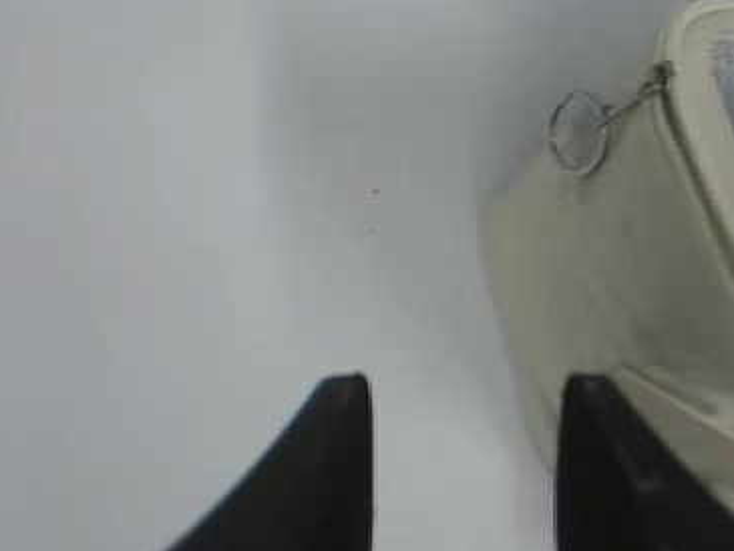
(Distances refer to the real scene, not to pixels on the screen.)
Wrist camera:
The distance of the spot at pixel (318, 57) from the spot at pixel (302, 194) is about 65 mm.
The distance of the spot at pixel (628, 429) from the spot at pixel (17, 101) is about 313 mm.
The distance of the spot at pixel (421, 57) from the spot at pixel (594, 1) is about 106 mm.
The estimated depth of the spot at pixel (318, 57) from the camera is 418 mm.
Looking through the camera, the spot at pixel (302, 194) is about 394 mm away.
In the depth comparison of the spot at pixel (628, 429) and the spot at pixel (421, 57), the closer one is the spot at pixel (628, 429).
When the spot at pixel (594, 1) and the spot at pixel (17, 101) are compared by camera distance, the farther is the spot at pixel (594, 1).
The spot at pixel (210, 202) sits 380 mm from the camera.
